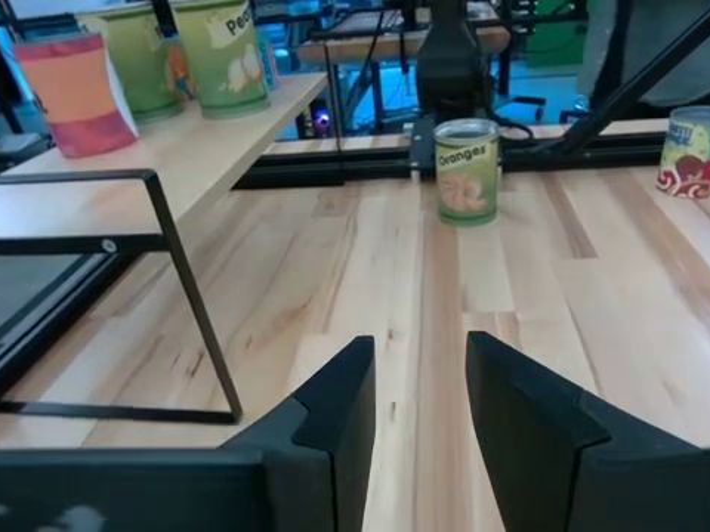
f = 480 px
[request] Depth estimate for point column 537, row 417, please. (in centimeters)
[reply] 6.7 cm.
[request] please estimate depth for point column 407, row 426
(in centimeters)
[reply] It's roughly 31.1 cm from the lens.
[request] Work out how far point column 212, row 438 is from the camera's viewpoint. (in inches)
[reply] About 12.8 in.
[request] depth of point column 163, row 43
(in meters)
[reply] About 0.460 m.
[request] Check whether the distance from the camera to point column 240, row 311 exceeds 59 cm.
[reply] Nope.
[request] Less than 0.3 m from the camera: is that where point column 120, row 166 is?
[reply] Nope.
